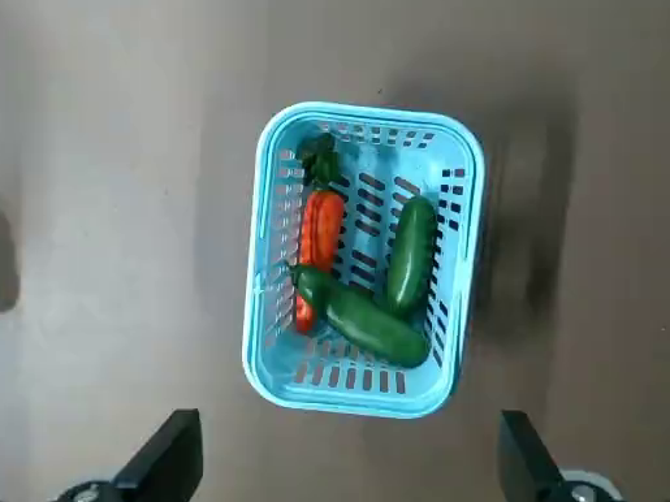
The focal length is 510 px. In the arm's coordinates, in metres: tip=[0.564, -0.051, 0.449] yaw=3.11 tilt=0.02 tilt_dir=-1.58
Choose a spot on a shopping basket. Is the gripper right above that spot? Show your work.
Shopping basket: pixel (354, 258)
Spot straight below the gripper: (376, 248)
Gap right in the image ≈ -0.025 m
Gap up in the image ≈ -0.011 m
Image right, in the arm's axes = (cos(yaw), sin(yaw)) = (cos(3.11), sin(3.11)) = (-1.000, 0.032)
Image up, in the arm's axes = (-sin(yaw), cos(yaw)) = (-0.032, -1.000)
Move = gap right × image right + gap up × image up = -0.025 × (-1.000, 0.032) + (-0.011) × (-0.032, -1.000) = (0.025, 0.010) m
New position = tip + move = (0.564, -0.051) + (0.025, 0.010) = (0.589, -0.041) m
Length of the move = √(0.025² + 0.010²) = 0.027 m
Lined up (within 0.02 m)? 0.027 ≥ 0.02, so no
